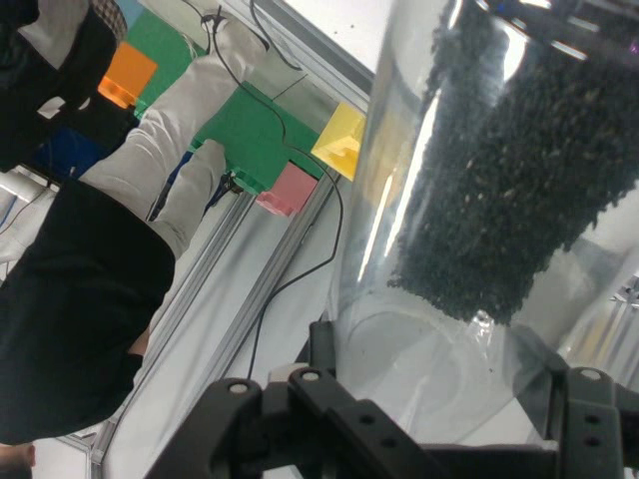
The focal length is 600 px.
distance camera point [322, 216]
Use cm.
245.9cm.
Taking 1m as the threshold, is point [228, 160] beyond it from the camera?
Yep.
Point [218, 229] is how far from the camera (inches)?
152.1in.
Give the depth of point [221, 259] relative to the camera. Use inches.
138.6in.
